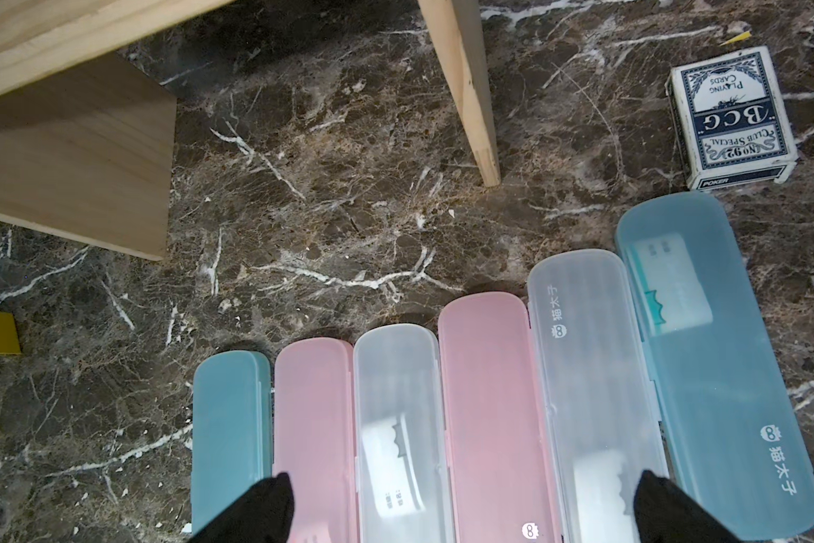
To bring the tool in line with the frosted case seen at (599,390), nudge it right.
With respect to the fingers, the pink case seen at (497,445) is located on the right.
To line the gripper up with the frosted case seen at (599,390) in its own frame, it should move 0.101 m to the right and 0.090 m down.
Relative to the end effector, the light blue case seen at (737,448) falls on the right.
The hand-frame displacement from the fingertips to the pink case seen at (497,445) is 0.028 m to the right, 0.132 m down and 0.130 m forward.
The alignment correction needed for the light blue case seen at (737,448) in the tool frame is 0.179 m to the right and 0.101 m down.
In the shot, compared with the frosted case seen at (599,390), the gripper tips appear lower.
